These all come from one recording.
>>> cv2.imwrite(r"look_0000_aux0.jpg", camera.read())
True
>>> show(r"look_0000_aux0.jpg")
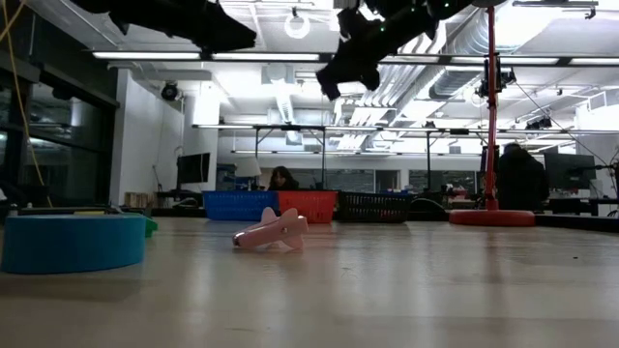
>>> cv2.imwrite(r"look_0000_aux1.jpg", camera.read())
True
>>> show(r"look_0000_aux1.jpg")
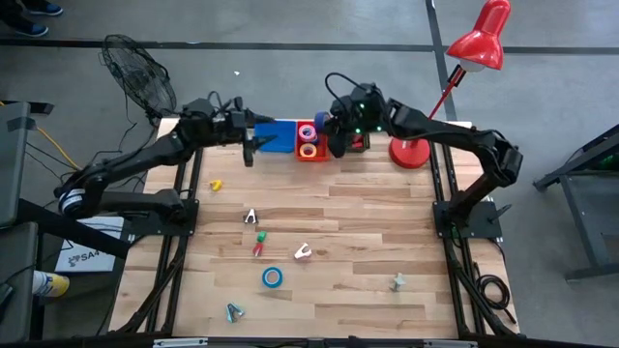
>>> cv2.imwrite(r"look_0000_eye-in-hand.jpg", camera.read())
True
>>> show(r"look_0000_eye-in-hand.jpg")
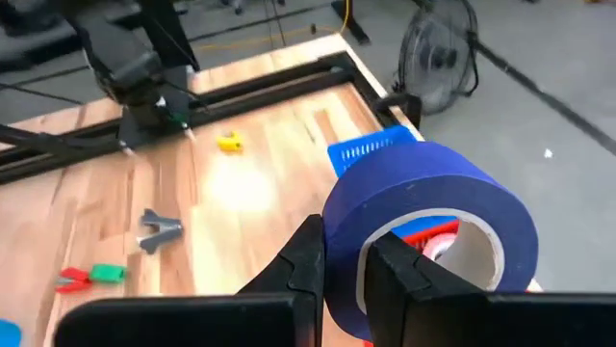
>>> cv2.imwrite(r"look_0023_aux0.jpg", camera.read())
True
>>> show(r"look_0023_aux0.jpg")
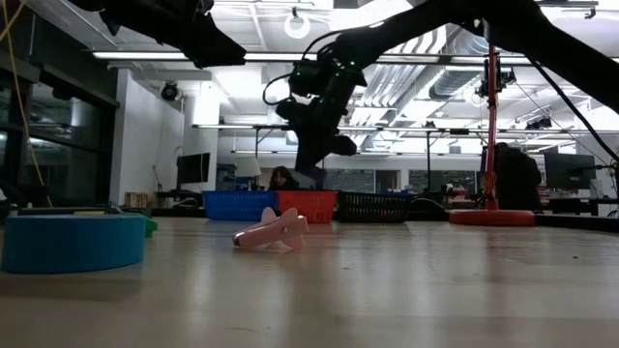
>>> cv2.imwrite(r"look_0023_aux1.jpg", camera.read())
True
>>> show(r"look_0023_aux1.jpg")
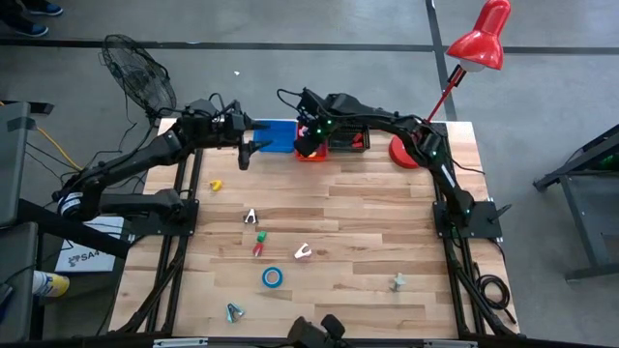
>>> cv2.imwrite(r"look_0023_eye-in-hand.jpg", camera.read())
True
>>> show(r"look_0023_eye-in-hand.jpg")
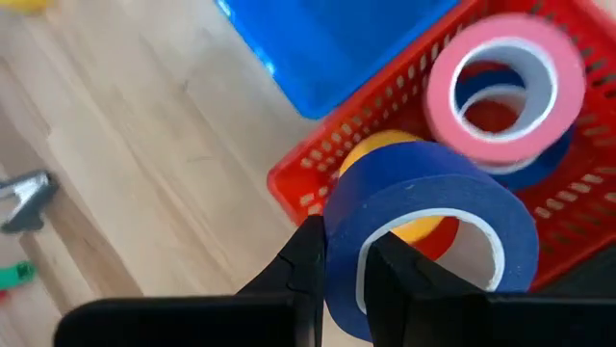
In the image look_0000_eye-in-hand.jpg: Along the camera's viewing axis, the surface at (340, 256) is 8.2 cm out.
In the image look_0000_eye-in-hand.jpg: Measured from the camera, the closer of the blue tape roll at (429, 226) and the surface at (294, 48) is the blue tape roll at (429, 226).
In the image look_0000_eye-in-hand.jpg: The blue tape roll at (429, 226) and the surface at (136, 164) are 47.3 cm apart.
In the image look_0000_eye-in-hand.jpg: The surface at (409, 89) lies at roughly 145.7 cm from the camera.
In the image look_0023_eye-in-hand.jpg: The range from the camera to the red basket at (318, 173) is 18.7 cm.
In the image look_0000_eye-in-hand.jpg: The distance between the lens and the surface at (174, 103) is 56.4 cm.
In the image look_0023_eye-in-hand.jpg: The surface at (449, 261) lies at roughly 10.7 cm from the camera.
